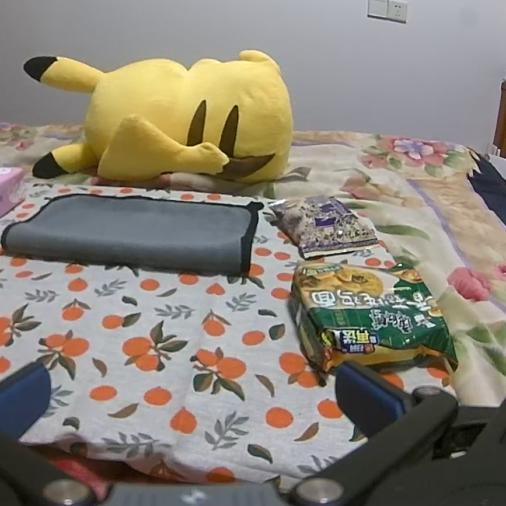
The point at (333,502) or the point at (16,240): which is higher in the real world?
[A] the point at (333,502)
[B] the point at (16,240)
[A] the point at (333,502)
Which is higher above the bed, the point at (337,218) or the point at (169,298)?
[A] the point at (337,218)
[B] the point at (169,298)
[A] the point at (337,218)
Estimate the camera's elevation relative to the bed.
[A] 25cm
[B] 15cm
[A] 25cm
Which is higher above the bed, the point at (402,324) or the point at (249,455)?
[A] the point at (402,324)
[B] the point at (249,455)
[A] the point at (402,324)
